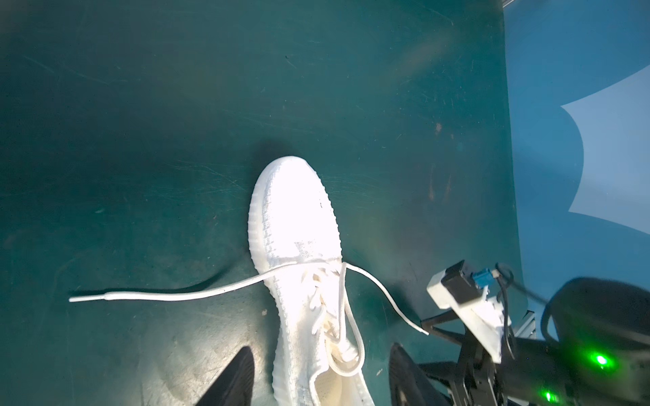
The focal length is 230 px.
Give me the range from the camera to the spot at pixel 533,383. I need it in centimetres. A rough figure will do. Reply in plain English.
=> The spot at pixel 533,383 sits 21 cm from the camera.
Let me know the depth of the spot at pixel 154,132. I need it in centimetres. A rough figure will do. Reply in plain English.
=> The depth of the spot at pixel 154,132 is 18 cm.
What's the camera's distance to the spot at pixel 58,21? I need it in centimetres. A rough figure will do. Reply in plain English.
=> Looking through the camera, the spot at pixel 58,21 is about 15 cm away.
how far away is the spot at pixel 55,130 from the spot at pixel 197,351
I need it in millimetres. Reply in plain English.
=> The straight-line distance between the spot at pixel 197,351 and the spot at pixel 55,130 is 179 mm.
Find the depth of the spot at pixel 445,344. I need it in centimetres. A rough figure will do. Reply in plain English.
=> In camera coordinates, the spot at pixel 445,344 has a depth of 39 cm.
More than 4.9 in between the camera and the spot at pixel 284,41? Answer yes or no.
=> Yes.
